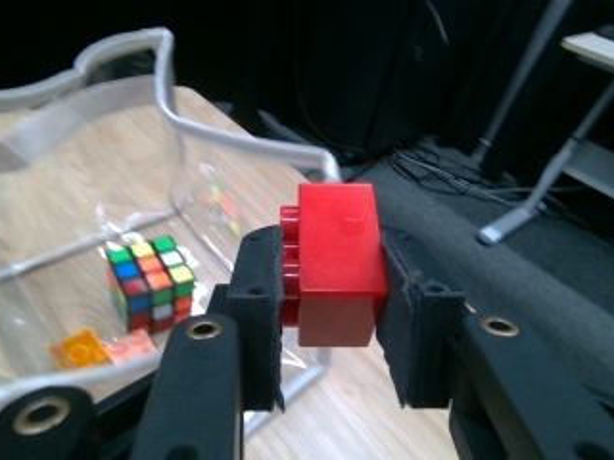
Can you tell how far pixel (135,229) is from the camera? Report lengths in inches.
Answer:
approx. 17.1in
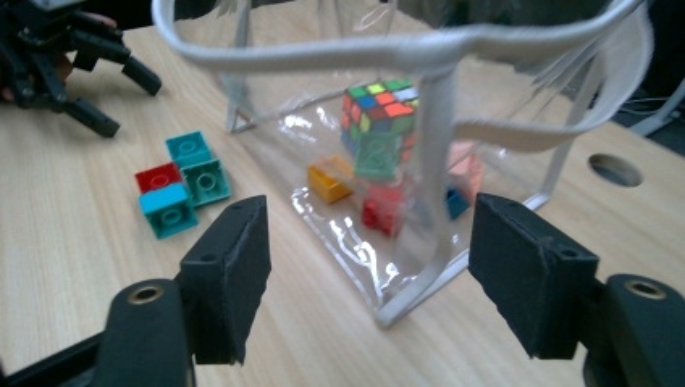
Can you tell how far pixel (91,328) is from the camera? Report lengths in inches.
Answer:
approx. 8.6in
